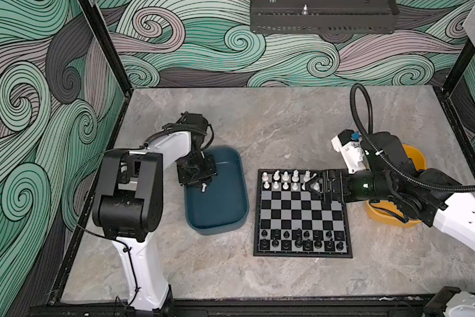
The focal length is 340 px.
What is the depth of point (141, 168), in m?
0.541
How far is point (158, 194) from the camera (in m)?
0.552
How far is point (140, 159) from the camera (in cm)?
57.1
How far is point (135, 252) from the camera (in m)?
0.559
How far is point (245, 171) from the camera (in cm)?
102.5
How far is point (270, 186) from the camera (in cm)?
96.5
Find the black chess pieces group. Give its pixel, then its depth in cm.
(303, 239), 86.1 cm
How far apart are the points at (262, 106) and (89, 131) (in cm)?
55.8
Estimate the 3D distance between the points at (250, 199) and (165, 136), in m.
0.389
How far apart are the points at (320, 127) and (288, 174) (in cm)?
24.7
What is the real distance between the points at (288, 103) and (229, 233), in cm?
50.6
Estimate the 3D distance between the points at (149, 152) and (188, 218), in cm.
35.0
